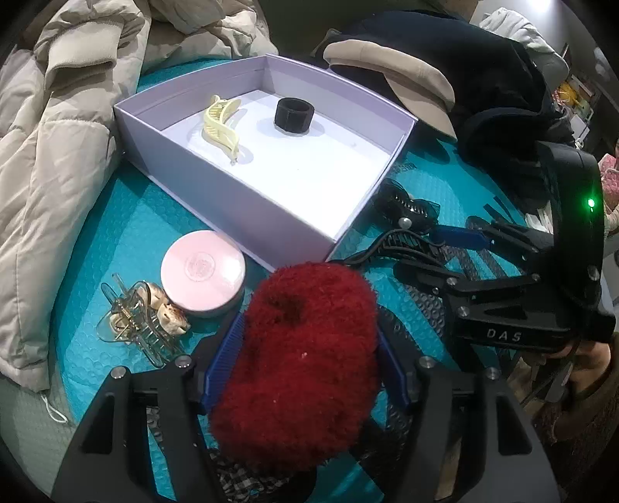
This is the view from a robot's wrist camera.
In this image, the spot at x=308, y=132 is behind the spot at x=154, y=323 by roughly 5.8 inches.
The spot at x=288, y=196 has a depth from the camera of 7.5 inches.
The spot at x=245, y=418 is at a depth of 2.6 inches.
